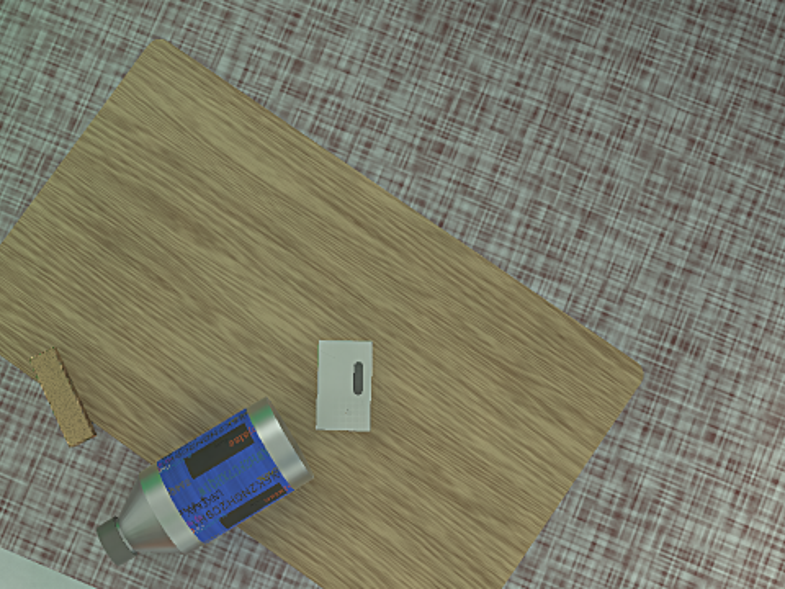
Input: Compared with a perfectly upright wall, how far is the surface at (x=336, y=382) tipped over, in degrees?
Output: 90
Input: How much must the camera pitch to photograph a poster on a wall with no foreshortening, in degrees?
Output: 83
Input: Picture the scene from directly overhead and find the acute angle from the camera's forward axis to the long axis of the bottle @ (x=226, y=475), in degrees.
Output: 54
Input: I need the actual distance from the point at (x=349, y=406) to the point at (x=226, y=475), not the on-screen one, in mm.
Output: 101
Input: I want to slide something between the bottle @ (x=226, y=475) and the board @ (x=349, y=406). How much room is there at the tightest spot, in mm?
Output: 17
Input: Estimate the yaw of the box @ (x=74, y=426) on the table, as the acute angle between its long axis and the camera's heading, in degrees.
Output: 31
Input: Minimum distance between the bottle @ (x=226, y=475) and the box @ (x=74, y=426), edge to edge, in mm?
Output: 47
